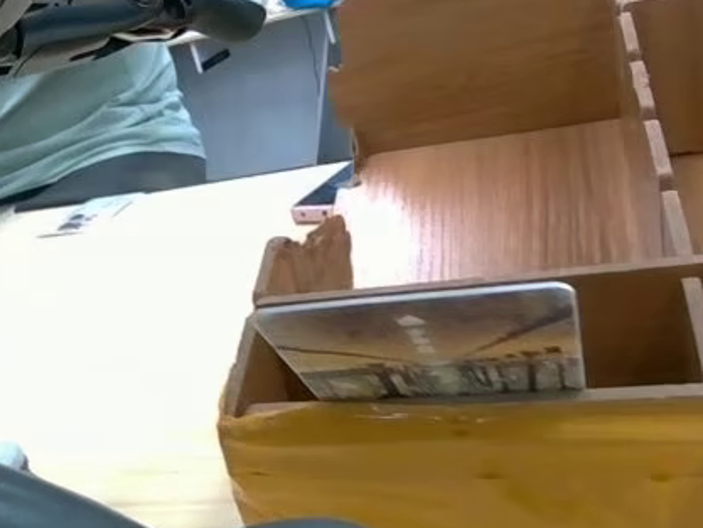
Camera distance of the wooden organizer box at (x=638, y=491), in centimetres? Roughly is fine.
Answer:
Maybe 14 centimetres.
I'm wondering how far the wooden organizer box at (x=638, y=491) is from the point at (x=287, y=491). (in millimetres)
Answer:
The distance is about 69 millimetres.
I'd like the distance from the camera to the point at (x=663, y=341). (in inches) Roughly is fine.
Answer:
Roughly 6 inches from the viewpoint.
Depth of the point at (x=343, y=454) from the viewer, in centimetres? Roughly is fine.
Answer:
About 15 centimetres from the camera.
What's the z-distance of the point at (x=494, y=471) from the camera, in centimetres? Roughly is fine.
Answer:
I'd say 14 centimetres.
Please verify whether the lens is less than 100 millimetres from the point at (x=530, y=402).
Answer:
no
